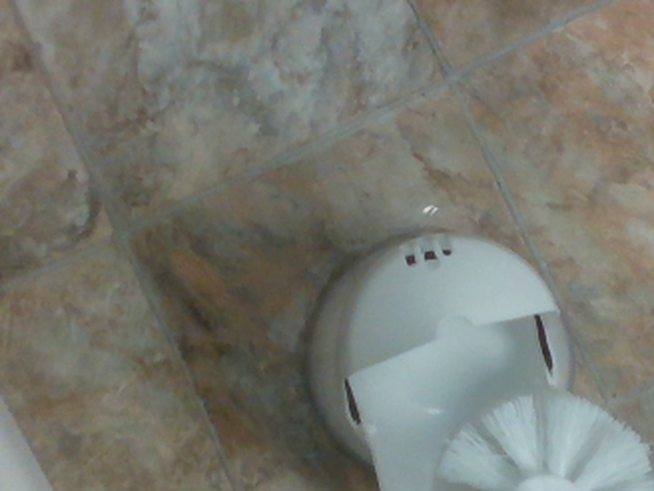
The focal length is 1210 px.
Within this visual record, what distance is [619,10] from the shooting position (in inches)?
25.77

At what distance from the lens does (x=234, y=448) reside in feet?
2.084

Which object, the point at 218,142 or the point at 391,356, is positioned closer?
the point at 391,356

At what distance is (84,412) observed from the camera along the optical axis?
644 millimetres

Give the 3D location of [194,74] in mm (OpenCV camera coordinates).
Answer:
(-71, -92, 666)

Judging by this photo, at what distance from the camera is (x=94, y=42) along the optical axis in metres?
0.671

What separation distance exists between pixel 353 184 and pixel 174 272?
10.6cm

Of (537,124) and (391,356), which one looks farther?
(537,124)

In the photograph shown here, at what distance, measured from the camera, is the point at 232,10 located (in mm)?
669

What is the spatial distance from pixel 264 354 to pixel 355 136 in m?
0.127

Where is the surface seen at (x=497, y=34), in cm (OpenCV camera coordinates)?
(9.3, -11.4, 65.6)

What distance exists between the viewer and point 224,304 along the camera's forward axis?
2.122ft

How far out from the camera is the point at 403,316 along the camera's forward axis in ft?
1.521

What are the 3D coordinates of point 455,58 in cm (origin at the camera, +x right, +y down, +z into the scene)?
(7.0, -10.1, 65.7)

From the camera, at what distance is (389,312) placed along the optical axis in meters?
0.468

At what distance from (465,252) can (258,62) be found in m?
0.232

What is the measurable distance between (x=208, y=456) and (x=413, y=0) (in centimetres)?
26.8

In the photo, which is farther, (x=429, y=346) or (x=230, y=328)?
(x=230, y=328)

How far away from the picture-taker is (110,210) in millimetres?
658

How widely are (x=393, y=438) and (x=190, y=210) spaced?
0.206 m

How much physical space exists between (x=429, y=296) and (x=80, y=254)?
0.844 ft
